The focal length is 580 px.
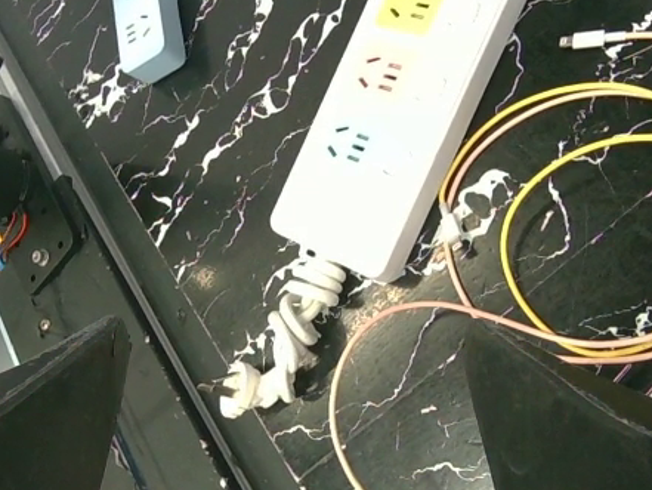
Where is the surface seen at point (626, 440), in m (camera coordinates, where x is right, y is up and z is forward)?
(0.039, -0.025, 0.076)

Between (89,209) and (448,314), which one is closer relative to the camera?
(448,314)

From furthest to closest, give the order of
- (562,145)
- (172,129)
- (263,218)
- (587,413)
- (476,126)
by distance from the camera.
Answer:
(172,129)
(263,218)
(476,126)
(562,145)
(587,413)

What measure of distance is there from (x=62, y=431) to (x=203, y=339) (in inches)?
11.12

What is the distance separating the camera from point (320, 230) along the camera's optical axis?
1.049 ft

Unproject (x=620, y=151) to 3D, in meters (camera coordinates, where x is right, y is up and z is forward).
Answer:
(0.142, 0.045, 0.285)

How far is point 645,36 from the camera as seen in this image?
0.287 meters

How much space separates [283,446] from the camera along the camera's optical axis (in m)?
0.342

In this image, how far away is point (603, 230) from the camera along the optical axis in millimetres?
282

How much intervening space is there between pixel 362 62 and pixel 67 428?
0.267 metres

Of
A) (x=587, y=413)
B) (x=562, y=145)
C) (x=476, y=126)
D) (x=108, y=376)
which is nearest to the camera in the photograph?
(x=587, y=413)

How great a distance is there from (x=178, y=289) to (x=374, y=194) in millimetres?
170

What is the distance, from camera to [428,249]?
321 mm

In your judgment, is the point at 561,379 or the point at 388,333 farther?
the point at 388,333

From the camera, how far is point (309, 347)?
344 mm

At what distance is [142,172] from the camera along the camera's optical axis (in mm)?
435

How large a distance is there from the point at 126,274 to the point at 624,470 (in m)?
0.403

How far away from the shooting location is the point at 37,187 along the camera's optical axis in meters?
0.473

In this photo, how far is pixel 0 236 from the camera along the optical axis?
0.494 m

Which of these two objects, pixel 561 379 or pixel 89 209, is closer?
pixel 561 379

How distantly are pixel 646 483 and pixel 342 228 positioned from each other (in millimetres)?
247

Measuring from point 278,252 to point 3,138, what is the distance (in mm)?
315

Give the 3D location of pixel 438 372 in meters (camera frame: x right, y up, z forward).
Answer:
(0.059, -0.067, 0.307)
